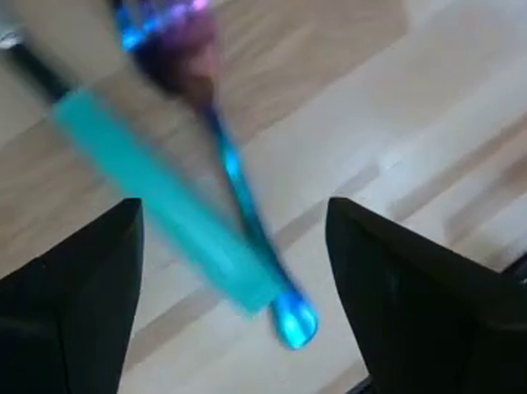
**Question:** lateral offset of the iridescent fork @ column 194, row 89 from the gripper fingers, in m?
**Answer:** 0.011 meters to the left or so.

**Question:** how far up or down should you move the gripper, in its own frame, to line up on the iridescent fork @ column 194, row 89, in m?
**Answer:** It's 0.020 meters up in the gripper's frame.

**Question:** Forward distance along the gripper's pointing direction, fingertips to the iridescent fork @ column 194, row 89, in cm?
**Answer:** Roughly 4.1 centimeters.

